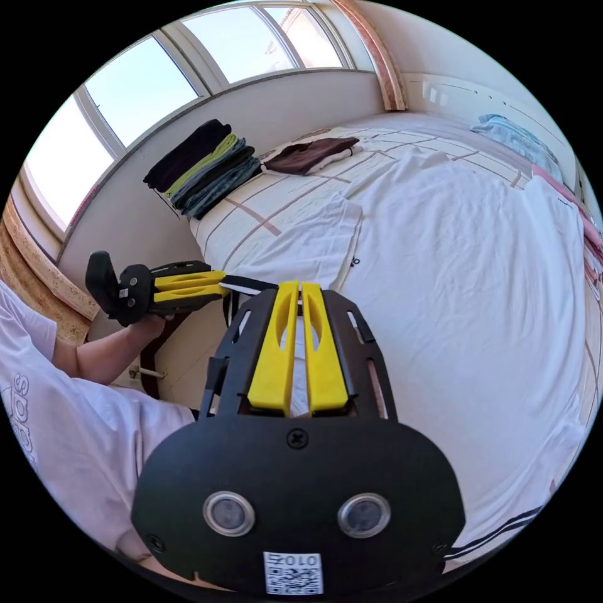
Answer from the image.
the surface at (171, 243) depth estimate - 102.6 centimeters
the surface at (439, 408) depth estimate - 13.9 centimeters
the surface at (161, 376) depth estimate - 149.6 centimeters
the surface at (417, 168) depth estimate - 34.8 centimeters
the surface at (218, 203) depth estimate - 69.0 centimeters
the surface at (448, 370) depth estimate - 15.2 centimeters
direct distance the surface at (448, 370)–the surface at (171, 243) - 152.9 centimeters
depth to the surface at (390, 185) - 33.3 centimeters
